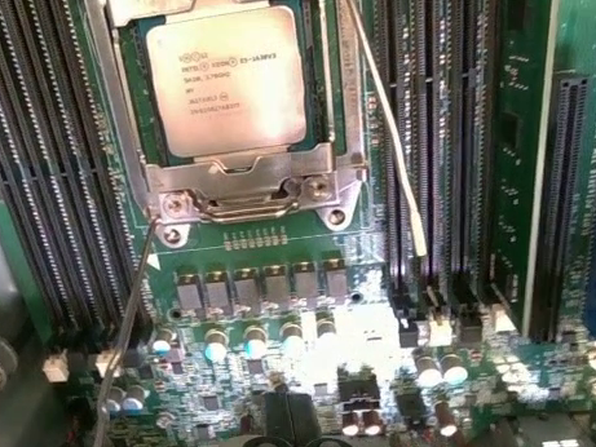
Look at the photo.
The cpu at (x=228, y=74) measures 4 cm across.
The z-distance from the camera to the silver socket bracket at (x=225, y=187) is 16 cm.
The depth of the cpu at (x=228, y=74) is 15 cm.
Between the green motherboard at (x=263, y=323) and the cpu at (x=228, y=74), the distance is 9 cm.
